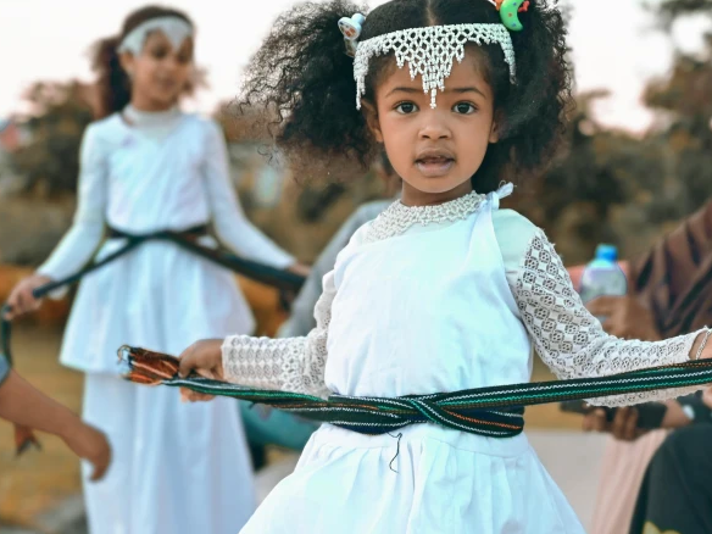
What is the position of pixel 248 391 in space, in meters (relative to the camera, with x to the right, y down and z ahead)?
(-0.23, 0.26, 2.43)

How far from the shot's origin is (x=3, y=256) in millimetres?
9389

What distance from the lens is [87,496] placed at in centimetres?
469

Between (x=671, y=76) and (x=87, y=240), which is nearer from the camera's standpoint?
(x=87, y=240)

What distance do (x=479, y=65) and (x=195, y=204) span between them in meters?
2.64

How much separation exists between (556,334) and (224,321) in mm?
2675

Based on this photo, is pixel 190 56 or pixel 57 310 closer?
pixel 190 56

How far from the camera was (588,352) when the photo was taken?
2188mm

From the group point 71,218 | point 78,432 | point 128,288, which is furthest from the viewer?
point 71,218

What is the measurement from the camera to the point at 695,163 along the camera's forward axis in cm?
838

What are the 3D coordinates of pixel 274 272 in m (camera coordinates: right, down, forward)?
(-0.32, 0.02, 4.54)

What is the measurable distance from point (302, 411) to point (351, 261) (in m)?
0.33

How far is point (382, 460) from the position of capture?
2.19 metres

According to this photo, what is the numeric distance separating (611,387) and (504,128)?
1.82 feet

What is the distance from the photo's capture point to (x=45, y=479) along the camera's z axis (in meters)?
6.76

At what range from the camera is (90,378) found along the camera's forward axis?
471 cm

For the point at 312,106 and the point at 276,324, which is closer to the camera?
the point at 312,106

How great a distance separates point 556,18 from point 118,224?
273cm

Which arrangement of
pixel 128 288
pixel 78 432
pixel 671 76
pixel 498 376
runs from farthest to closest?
pixel 671 76, pixel 128 288, pixel 78 432, pixel 498 376

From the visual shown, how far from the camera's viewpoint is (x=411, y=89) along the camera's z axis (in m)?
2.24

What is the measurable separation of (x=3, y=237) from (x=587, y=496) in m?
5.73

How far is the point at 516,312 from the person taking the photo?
88.0 inches

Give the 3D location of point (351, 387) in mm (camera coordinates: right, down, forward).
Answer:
(-8, 236, 2270)
